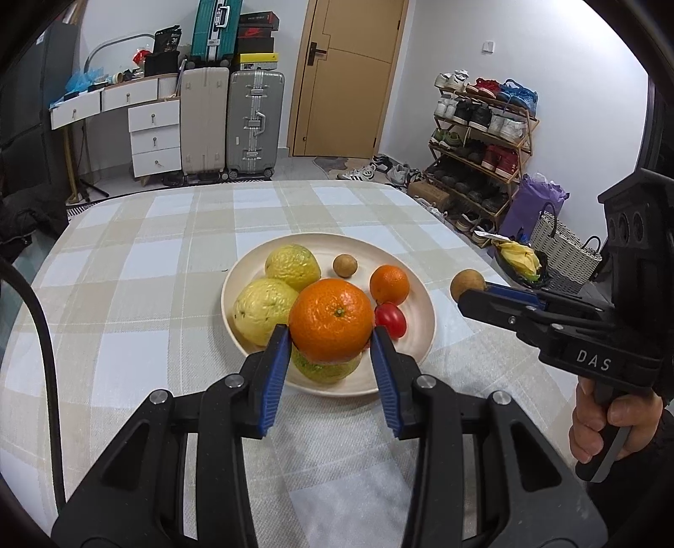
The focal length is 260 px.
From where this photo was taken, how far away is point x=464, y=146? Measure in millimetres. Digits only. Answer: 1608
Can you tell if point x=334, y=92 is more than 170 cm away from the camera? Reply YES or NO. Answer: YES
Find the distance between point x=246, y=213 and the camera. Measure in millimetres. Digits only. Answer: 443
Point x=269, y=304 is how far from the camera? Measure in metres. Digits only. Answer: 0.209
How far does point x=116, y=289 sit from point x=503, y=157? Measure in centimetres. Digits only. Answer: 192.8
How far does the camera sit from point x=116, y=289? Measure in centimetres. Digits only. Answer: 25.2
